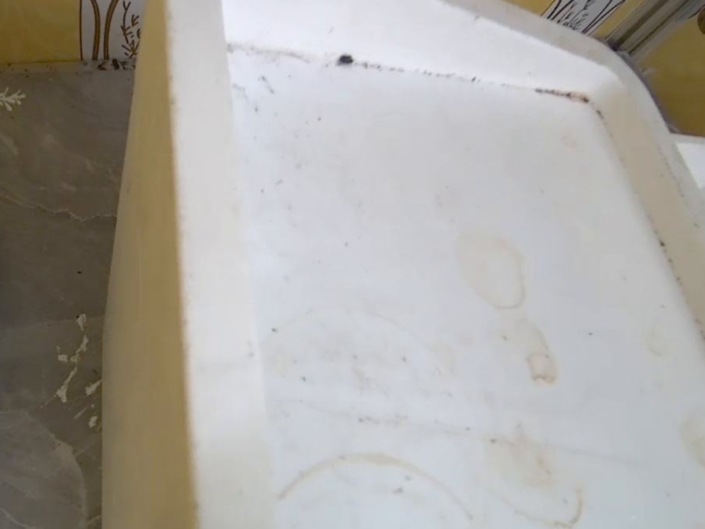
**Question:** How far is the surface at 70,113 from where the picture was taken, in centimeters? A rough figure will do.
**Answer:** 41 centimeters.

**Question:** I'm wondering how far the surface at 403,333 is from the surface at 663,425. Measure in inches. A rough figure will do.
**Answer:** About 3 inches.

